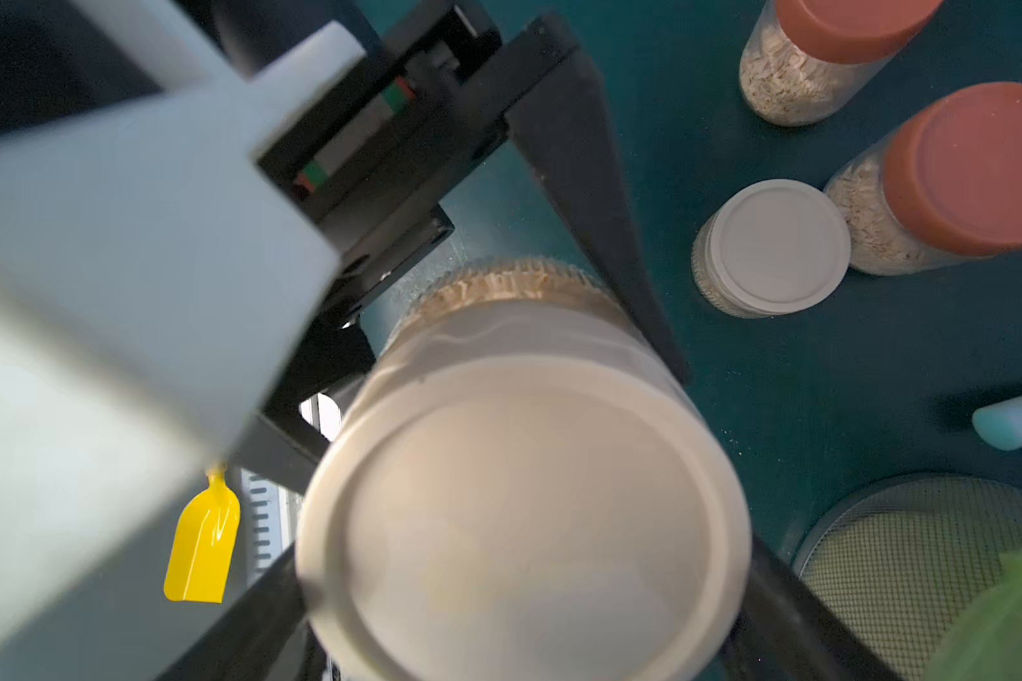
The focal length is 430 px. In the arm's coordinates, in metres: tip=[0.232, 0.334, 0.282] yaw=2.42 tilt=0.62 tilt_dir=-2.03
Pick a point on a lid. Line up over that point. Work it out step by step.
Lid: at (991, 167)
Where the gripper would land: (513, 540)
Gap right in the picture ~ 0.216 m
Gap up in the picture ~ 0.128 m
Picture right, in the arm's axes = (cos(yaw), sin(yaw)) = (cos(2.42), sin(2.42)) = (-0.751, 0.661)
Picture up, in the arm's axes = (-sin(yaw), cos(yaw)) = (-0.661, -0.751)
Move = gap right * picture right + gap up * picture up = 0.216 * (-0.751, 0.661) + 0.128 * (-0.661, -0.751) = (-0.247, 0.047) m
New position = tip + move = (0.232, 0.334) + (-0.247, 0.047) = (-0.015, 0.381) m
Length of the move = sqrt((-0.247)**2 + 0.047**2) = 0.251 m
Lined up before the move (within 0.02 m)? 0.251 >= 0.02, so no
